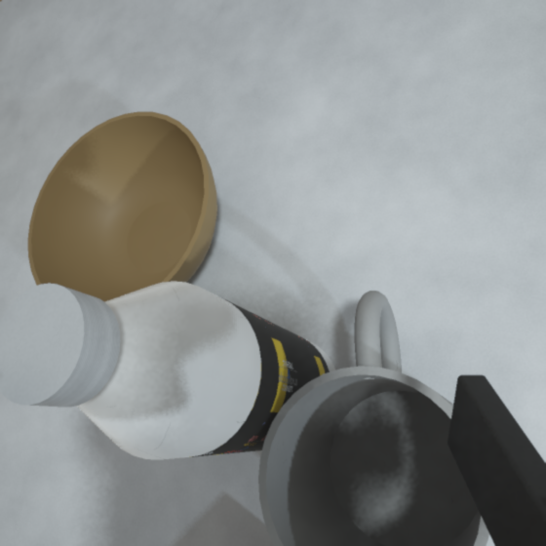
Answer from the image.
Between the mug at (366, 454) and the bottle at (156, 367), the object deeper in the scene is the mug.
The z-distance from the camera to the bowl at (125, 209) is 35.0cm.
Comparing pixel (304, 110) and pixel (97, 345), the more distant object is pixel (304, 110).
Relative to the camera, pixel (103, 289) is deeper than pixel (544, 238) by 7.9cm.
